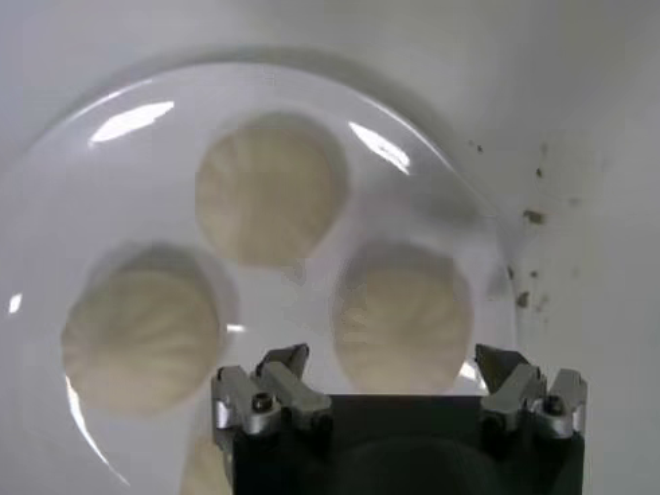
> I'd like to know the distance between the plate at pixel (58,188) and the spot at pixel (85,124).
Close to 3.8 cm.
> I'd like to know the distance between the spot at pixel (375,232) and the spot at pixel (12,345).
Close to 20.9 cm.
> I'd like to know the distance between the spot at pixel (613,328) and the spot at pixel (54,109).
Close to 36.2 cm.
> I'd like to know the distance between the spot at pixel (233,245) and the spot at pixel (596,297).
Close to 22.8 cm.
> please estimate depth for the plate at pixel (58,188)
Roughly 25.3 cm.
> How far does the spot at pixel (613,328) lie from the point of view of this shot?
The camera is 26.7 cm from the spot at pixel (613,328).
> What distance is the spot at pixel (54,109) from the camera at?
The spot at pixel (54,109) sits about 26.2 cm away.
